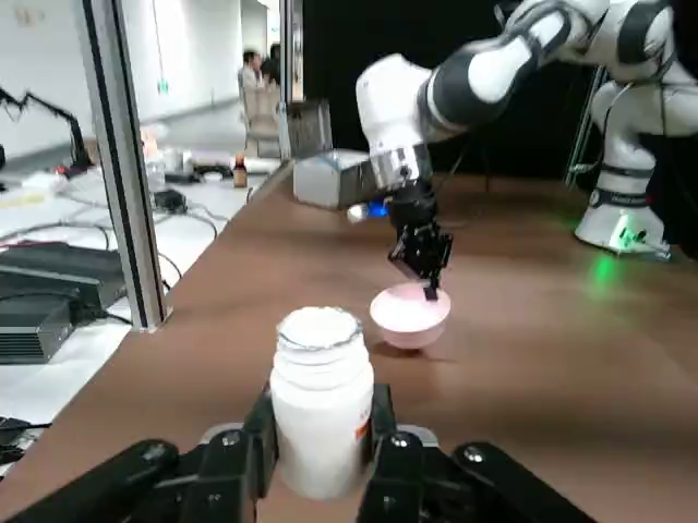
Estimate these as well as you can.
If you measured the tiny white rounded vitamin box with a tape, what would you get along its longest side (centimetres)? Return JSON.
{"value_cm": 6.1}
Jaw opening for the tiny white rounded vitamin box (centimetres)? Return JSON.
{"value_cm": 3.0}
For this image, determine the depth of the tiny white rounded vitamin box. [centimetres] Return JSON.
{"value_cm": 12.3}
